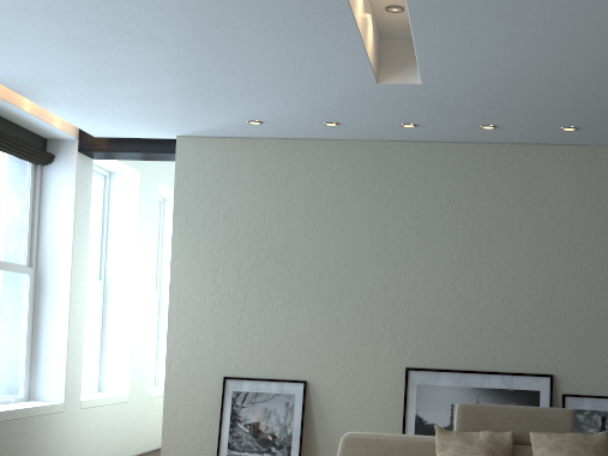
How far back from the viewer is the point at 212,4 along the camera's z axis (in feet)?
18.1

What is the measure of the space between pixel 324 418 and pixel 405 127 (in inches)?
96.2

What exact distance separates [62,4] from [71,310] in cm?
431

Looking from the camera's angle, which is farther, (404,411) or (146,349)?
(146,349)

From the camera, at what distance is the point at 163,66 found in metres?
6.82

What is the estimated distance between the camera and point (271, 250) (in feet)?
29.2

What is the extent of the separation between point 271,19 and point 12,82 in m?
2.54

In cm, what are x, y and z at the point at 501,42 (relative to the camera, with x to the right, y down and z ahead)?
(109, -101, 590)

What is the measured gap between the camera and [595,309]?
8.43 m

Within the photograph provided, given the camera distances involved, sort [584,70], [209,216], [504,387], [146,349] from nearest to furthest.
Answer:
[584,70]
[504,387]
[209,216]
[146,349]

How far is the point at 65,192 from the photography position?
31.2 ft

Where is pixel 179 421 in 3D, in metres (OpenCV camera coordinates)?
(-1.05, 1.62, 8.85)

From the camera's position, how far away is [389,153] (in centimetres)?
883

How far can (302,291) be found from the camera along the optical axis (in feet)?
28.9

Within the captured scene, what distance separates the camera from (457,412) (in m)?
7.06

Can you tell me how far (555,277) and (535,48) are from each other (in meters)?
2.98

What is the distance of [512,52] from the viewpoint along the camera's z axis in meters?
6.07

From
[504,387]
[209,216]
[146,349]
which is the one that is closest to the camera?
[504,387]

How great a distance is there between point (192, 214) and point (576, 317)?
10.8 ft

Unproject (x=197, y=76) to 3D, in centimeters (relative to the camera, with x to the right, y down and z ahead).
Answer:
(-69, -98, 702)

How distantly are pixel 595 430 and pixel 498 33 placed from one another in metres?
3.86

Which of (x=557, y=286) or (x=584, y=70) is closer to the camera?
(x=584, y=70)

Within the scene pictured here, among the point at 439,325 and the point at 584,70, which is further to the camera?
the point at 439,325
